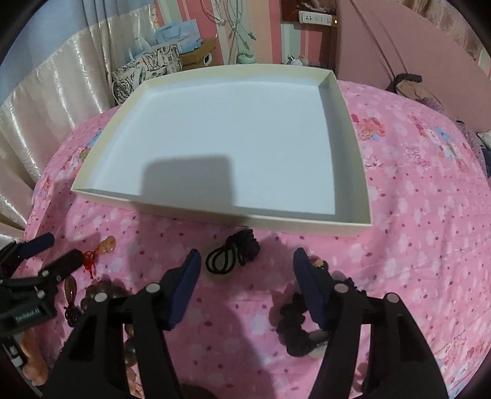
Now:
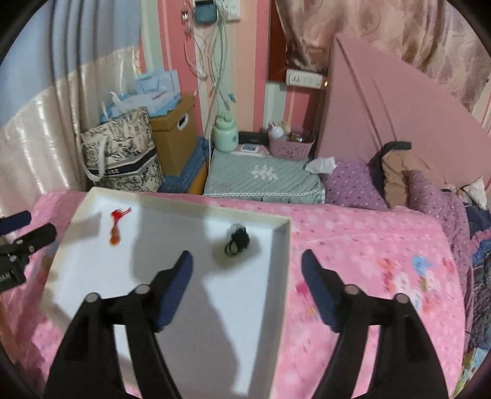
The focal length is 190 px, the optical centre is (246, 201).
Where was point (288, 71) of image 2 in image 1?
[300, 12]
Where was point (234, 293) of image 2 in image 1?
[298, 117]
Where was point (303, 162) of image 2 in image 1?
hidden
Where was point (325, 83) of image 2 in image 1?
[335, 21]
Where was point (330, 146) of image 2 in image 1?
[347, 74]
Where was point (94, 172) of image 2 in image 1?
hidden
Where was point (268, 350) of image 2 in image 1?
[343, 153]
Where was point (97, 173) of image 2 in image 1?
hidden
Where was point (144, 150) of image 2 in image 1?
hidden
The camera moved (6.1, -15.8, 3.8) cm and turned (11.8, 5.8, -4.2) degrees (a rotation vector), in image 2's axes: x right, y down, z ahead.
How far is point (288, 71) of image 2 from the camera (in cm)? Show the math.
Match in image 1: (300, 12)
Lens distortion: too large to triangulate
Depth ≈ 58.7 cm
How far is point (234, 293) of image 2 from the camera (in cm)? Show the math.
Match in image 1: (298, 117)
Lens distortion: too large to triangulate
Depth ≈ 19.8 cm
